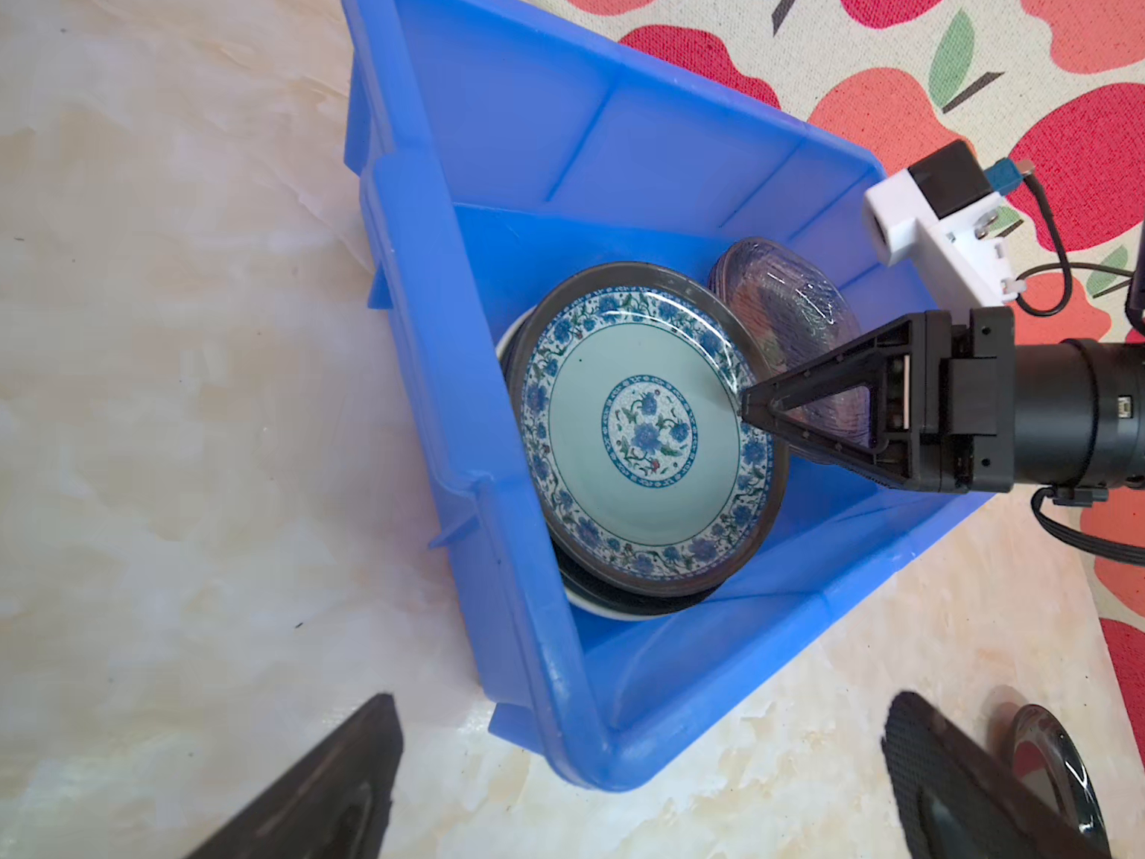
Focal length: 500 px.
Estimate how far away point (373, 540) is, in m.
0.191
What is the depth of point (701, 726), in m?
0.133
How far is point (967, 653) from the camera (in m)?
0.413
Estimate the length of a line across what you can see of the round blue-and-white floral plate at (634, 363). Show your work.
Physical span ≈ 15.1 cm
Edge pixels: (609, 264), (694, 600)
Span in pixels = √((694 − 609)² + (600 − 264)²) = 347 px
